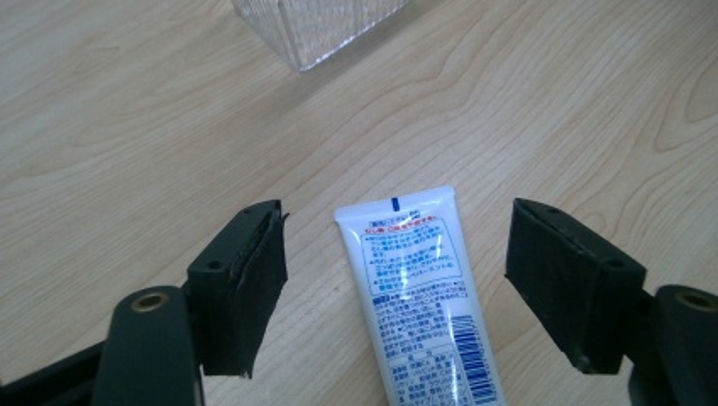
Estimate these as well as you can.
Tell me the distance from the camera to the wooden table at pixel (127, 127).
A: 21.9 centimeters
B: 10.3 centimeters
A
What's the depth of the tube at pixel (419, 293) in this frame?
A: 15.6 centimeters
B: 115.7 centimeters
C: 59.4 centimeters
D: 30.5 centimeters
A
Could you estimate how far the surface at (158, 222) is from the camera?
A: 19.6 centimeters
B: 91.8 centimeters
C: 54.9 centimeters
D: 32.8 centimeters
A
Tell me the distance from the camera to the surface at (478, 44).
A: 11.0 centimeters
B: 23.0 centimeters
B
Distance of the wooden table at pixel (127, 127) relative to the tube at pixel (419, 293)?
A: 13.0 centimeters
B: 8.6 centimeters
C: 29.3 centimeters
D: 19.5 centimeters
D
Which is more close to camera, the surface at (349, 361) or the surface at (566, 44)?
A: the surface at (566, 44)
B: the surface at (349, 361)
B
